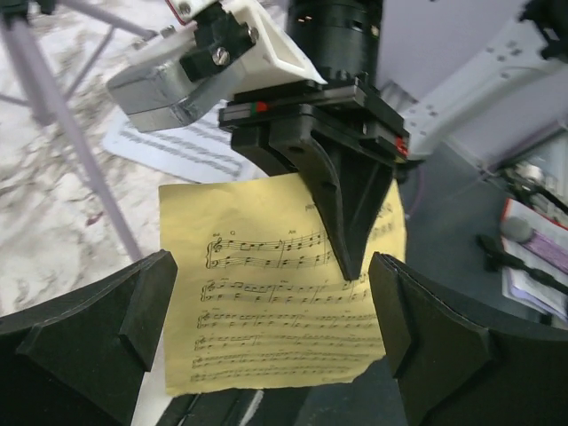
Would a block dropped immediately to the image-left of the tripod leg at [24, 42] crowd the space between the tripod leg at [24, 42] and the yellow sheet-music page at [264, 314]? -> No.
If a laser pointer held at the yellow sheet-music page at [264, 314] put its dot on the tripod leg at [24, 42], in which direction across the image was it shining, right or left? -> Left.
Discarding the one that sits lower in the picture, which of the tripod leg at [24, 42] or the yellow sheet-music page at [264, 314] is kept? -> The tripod leg.
